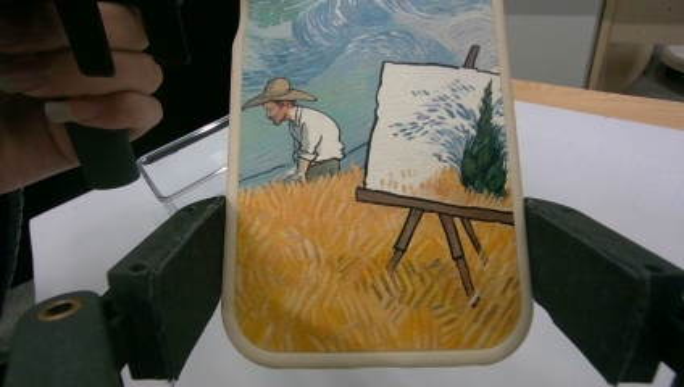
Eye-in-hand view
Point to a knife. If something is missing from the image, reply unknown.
unknown

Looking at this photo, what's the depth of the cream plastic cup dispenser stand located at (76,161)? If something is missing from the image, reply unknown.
unknown

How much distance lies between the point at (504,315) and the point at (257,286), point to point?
5.8 cm.

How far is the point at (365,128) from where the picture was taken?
8.7 cm.

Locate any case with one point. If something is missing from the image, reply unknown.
(371,224)

